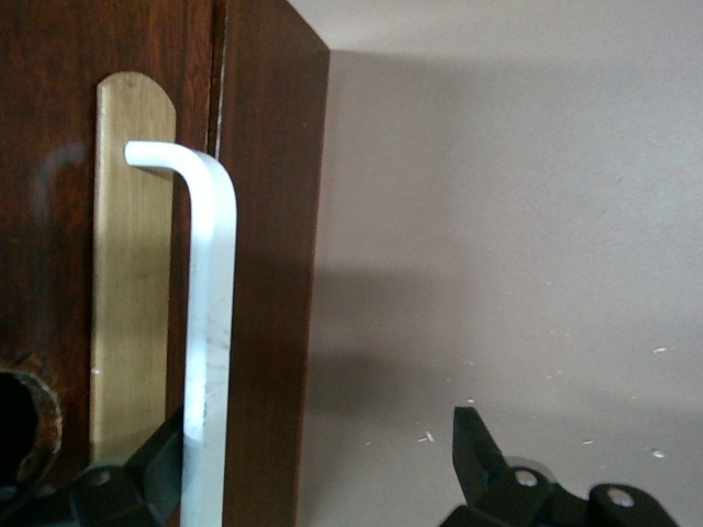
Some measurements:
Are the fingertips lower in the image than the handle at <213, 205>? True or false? True.
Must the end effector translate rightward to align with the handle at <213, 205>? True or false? False.
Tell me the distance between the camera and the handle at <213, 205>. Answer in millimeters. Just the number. 119
